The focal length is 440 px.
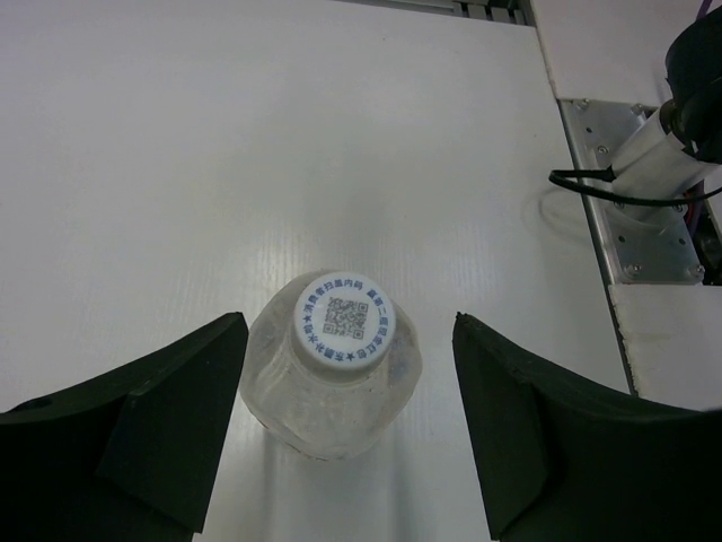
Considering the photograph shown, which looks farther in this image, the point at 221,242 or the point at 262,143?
the point at 262,143

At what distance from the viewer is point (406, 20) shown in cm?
47.1

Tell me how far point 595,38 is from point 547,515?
577mm

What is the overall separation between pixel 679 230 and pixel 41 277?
52.2cm

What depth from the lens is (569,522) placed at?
0.236 feet

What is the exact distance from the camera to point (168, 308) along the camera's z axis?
309 mm

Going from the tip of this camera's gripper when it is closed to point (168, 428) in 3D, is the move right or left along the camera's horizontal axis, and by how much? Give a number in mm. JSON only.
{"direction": "left", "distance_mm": 35}

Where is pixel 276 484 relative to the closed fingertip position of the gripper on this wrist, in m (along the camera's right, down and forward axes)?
(-0.049, 0.115, 0.127)

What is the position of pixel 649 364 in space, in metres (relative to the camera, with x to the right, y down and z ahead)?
(0.225, 0.073, 0.346)

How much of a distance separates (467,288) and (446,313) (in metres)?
0.029

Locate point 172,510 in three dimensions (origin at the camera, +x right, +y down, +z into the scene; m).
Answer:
(-0.042, 0.052, 0.096)

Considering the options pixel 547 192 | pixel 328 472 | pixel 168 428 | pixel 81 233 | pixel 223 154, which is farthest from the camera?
pixel 547 192

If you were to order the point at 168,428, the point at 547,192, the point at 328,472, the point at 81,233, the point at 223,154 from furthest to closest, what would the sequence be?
the point at 547,192 → the point at 223,154 → the point at 81,233 → the point at 328,472 → the point at 168,428

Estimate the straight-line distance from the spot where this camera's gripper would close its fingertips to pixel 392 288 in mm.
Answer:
196

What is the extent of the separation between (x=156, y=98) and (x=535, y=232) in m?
0.349

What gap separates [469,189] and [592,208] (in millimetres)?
115

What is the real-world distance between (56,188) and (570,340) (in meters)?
0.415

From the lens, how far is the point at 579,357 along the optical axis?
1.131 feet

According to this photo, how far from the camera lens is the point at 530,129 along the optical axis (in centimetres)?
43.4

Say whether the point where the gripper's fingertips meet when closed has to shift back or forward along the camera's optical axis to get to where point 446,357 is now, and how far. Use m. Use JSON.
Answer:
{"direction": "forward", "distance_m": 0.178}

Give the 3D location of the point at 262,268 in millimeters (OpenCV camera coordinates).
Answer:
(-77, -3, 332)

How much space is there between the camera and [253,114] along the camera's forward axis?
38.8 centimetres

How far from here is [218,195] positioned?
1.151ft

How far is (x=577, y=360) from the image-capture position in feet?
1.125

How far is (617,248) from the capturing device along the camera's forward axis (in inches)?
15.00

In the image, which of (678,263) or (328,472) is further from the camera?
(678,263)

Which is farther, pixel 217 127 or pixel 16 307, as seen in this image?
pixel 217 127
